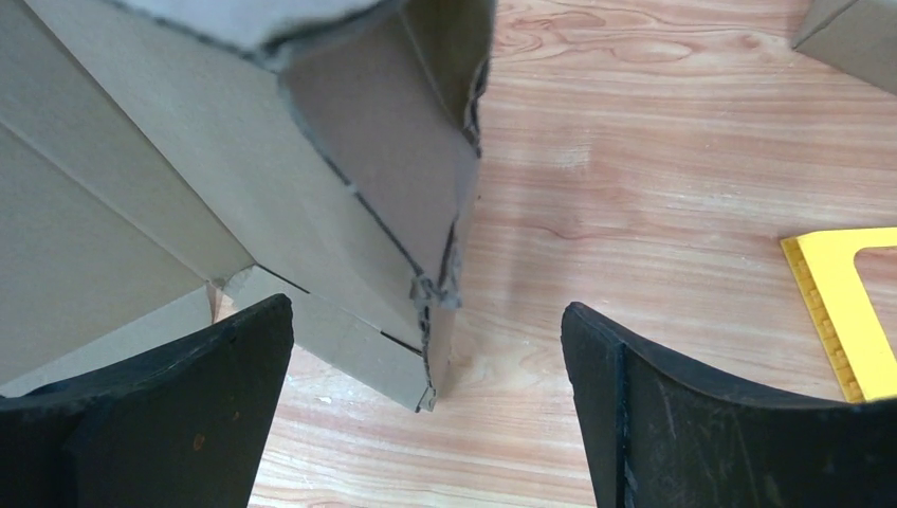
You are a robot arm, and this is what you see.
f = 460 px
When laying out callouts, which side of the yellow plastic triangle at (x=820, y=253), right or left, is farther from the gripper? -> right
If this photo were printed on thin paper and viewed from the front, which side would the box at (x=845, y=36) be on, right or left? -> right
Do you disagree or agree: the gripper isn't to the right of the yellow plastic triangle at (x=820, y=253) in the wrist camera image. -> agree
